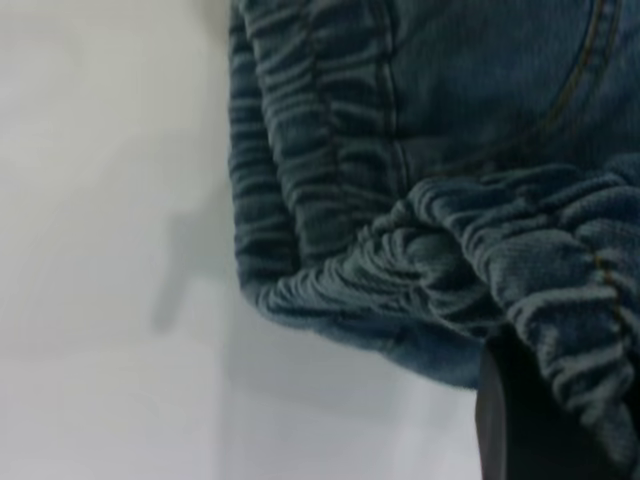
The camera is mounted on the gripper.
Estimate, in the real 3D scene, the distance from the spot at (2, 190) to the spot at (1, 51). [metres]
0.049 metres.

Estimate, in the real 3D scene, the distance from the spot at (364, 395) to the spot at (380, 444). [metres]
0.023 metres.

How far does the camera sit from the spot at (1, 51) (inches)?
8.5 inches.

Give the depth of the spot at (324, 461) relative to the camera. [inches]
10.1 inches.

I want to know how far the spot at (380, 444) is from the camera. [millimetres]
257 millimetres.

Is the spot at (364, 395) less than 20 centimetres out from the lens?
No.

